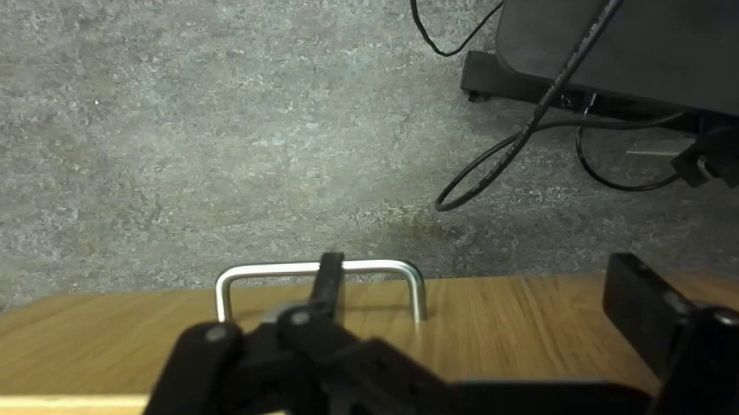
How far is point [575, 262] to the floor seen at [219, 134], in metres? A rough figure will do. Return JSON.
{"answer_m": 0.78}
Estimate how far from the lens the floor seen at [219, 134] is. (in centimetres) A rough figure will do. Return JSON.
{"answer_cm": 104}
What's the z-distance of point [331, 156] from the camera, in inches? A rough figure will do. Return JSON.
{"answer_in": 40}
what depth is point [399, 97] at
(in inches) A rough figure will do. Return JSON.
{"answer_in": 38}
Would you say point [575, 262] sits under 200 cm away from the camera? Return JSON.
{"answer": true}
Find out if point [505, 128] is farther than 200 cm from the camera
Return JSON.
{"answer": false}
